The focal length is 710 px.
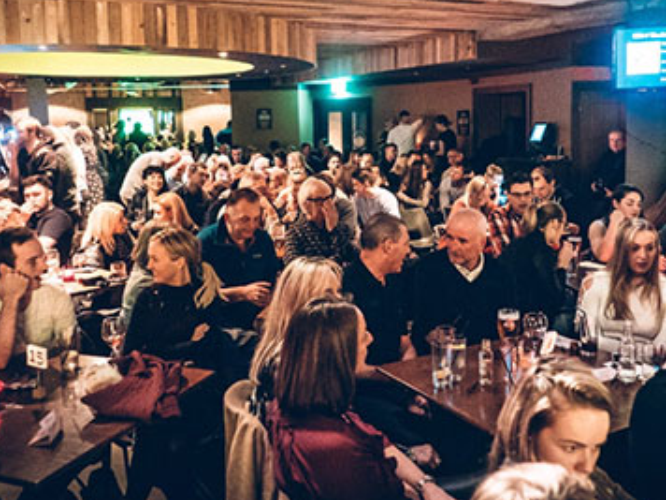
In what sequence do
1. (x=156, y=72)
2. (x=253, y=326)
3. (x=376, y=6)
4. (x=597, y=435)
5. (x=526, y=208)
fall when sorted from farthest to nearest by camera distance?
(x=156, y=72) → (x=376, y=6) → (x=526, y=208) → (x=253, y=326) → (x=597, y=435)

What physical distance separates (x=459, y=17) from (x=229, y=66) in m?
2.66

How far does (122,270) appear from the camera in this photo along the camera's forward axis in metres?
5.47

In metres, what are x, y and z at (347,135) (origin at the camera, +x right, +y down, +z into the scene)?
(0.37, -2.97, 18.53)

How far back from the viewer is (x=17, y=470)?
2.36 metres

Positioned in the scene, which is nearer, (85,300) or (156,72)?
(85,300)

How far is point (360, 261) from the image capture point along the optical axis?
3.97 metres

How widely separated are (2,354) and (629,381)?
8.97 feet

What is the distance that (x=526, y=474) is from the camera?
1340 mm

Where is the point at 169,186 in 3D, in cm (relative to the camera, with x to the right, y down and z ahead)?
(-200, -78, 877)

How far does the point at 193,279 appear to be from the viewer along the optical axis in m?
3.76

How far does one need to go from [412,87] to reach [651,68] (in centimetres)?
887

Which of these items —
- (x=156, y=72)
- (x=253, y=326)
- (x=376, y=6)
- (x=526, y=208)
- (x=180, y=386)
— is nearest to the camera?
(x=180, y=386)

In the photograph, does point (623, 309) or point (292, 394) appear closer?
point (292, 394)

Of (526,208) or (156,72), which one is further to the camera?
(156,72)

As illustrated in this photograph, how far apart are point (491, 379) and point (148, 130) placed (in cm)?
1952

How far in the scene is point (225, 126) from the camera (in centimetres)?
2098

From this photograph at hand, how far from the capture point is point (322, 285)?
303cm

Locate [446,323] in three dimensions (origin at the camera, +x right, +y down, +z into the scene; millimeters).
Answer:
(620, 398, 3877)

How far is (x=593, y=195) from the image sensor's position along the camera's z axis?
30.6ft

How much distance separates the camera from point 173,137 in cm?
1932

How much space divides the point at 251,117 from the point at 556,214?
13949mm

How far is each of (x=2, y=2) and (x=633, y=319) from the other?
507 centimetres
